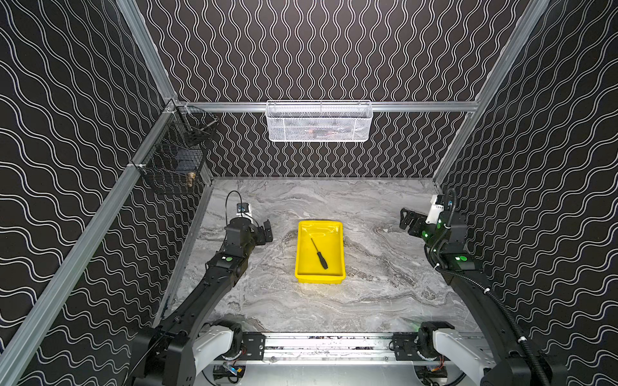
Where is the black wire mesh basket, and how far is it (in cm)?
(173, 154), 96.1 cm
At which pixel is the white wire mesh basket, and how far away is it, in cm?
(355, 124), 87.8 cm
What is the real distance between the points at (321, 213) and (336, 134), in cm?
36.2
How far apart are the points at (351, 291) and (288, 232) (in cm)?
34.9
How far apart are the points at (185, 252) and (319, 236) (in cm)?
57.6
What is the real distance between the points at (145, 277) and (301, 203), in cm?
65.5
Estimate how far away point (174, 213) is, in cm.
97.4
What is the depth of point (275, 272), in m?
0.921
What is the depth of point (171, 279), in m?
0.956
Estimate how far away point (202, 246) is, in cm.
99.1
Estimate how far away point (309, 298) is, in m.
0.860
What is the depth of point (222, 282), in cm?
54.5
